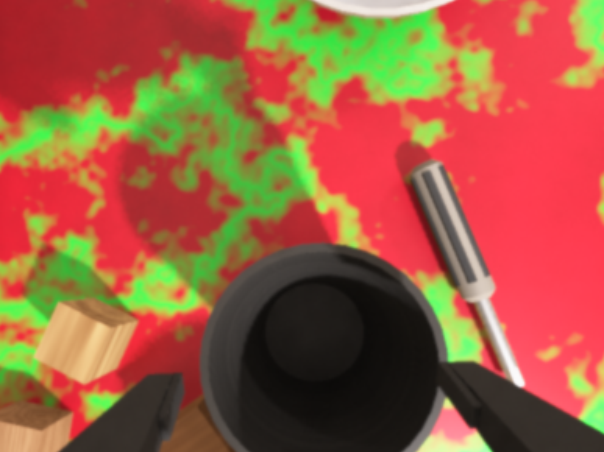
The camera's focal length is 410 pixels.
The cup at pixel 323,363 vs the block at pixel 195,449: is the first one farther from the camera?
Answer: yes
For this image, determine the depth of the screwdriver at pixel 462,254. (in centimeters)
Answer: approximately 20.2 cm
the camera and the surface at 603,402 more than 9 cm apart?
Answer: yes
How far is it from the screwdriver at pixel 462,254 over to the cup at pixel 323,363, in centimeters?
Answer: approximately 8.7 cm
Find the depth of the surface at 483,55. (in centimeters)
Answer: approximately 23.2 cm
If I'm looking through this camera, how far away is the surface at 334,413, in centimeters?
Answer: approximately 17.0 cm
